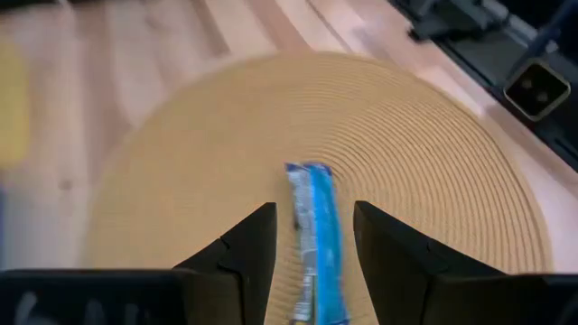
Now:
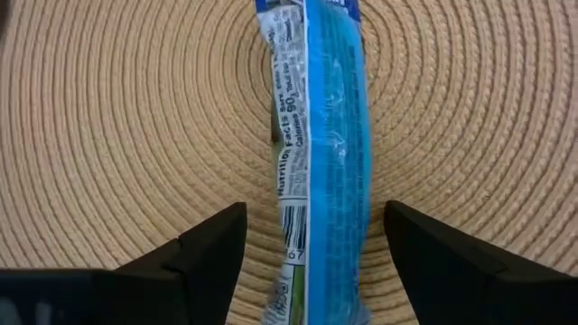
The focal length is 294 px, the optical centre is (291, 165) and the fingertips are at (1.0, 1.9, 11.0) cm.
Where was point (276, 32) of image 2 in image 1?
[296, 180]
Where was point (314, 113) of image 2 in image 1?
[316, 211]
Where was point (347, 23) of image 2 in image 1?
[327, 178]
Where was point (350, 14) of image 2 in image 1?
[328, 174]
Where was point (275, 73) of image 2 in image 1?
[297, 197]
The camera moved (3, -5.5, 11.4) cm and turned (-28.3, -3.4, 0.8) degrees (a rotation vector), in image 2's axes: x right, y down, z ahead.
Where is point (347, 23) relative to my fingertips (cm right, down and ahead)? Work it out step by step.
In image 1: (327, 178)
Lens distortion: small
Corrected for the turn = (327, 178) rotated by (28.3, 3.4, -0.8) degrees = (349, 22)
Parallax in x = 349 - 347 = 2 px, too small to triangulate
Depth ≈ 10.5 cm
Right of the camera = (x - centre x) · depth / focal length = (347 - 291) · 10.5 / 294 = 2.0 cm
Down from the camera = (y - centre y) · depth / focal length = (23 - 165) · 10.5 / 294 = -5.1 cm
Offset = (right, down, depth) - fingertips = (2.0, -5.1, 10.5) - (1.0, 1.9, 11.0) = (1.0, -7.0, -0.5) cm
Would the fingertips close on that exact spot? no
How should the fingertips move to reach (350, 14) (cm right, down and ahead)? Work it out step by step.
In image 1: (328, 174)
Lens distortion: small, but there's too little parallax to triangulate reliably
Depth ≈ 10.8 cm
Right of the camera = (x - centre x) · depth / focal length = (350 - 291) · 10.8 / 294 = 2.2 cm
Down from the camera = (y - centre y) · depth / focal length = (14 - 165) · 10.8 / 294 = -5.5 cm
Offset = (right, down, depth) - fingertips = (2.2, -5.5, 10.8) - (1.0, 1.9, 11.0) = (1.2, -7.4, -0.2) cm
Would the fingertips close on that exact spot? no
